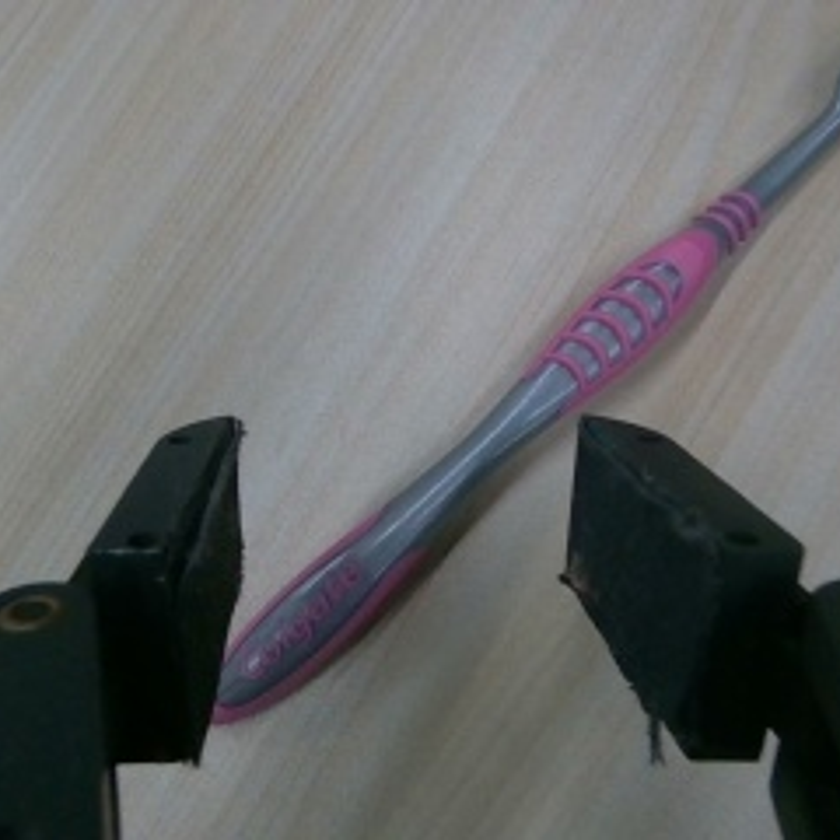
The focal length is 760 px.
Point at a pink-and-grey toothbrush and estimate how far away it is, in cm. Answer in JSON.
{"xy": [516, 421], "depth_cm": 13.4}
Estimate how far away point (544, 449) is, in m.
0.14
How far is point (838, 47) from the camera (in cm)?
14.1
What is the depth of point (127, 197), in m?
0.17
